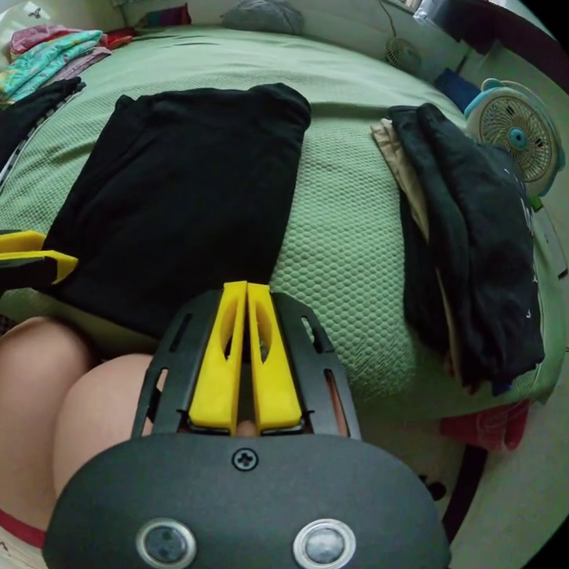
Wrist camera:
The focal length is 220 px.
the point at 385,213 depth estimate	232 mm
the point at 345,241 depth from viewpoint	206 mm
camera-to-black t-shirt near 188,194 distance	190 mm
